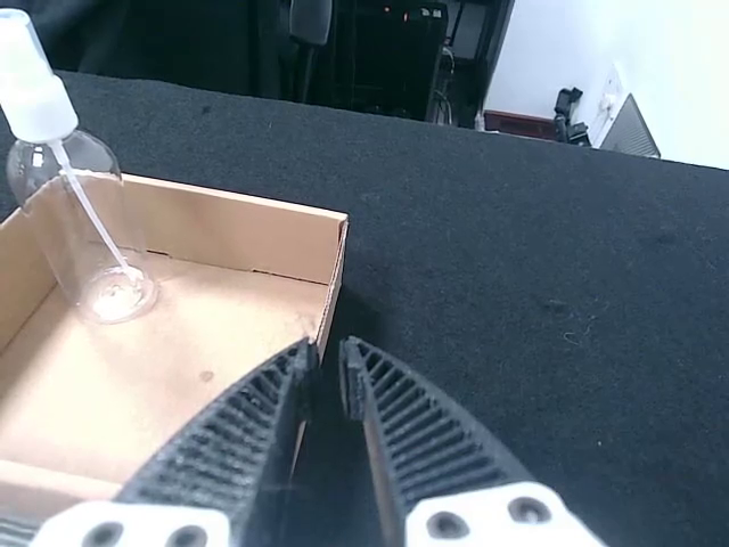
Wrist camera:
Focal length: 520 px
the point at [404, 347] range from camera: 26.7 cm
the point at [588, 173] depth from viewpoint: 37.2 cm
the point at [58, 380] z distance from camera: 24.9 cm
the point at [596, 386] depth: 25.7 cm
